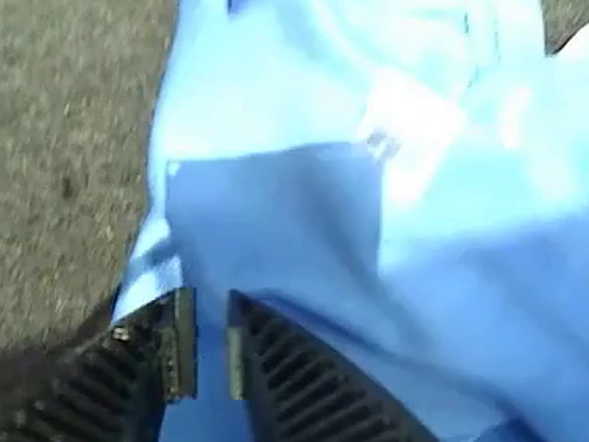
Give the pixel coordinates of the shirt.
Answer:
[424, 210]

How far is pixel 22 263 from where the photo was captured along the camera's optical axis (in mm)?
170

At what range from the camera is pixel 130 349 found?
11.4cm

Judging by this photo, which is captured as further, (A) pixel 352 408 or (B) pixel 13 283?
(B) pixel 13 283

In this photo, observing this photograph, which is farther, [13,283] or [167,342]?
[13,283]

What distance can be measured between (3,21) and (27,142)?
2.7 centimetres

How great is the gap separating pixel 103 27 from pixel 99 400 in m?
0.087

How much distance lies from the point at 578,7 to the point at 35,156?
126 millimetres

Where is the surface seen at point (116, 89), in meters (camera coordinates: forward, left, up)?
(0.157, 0.040, 0.029)

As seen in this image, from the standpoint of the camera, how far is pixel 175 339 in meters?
0.123

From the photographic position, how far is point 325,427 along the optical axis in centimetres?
9.7

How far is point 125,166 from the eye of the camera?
162mm

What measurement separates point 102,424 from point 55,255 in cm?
8.3

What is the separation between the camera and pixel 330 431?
0.096 meters

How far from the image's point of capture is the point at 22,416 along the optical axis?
9.3cm

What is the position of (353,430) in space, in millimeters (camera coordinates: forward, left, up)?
(97, -8, -28)

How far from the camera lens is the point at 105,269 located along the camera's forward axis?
0.562ft

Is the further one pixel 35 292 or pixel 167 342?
pixel 35 292
